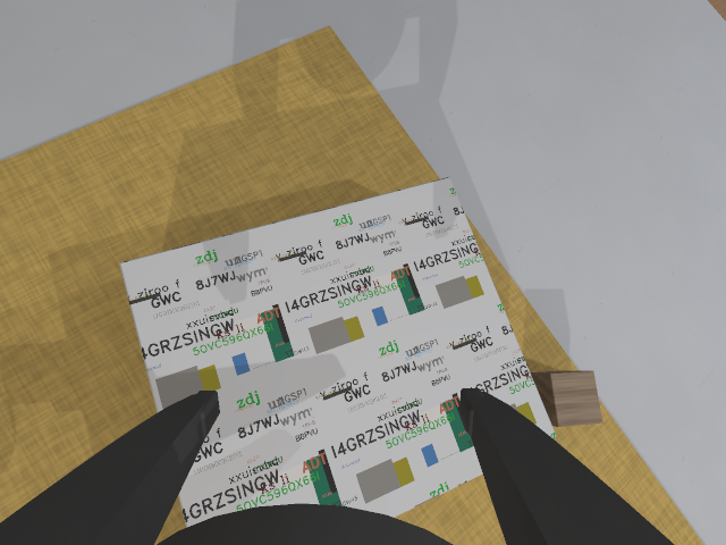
How far does the arm still need to advance before the fingertips are even with the box near (331,353)? A rough figure will do.
41 mm.

How far does the arm still need to advance before the fingertips are even with the surface at (475,285)? A rough figure will do.
72 mm.

How far does the arm still need to advance before the fingertips are even with the block near (568,396)? A rough figure will do.
76 mm.

How far does the arm still need to advance before the fingertips are even with the surface at (131,106)? A rough figure will do.
147 mm.

How far does the arm still need to advance before the fingertips are even with the surface at (7,145)? A rough figure will do.
119 mm.

If the jaws kept going straight ahead, would they pass within 30 mm of the surface at (475,285)? Yes or no?
No.

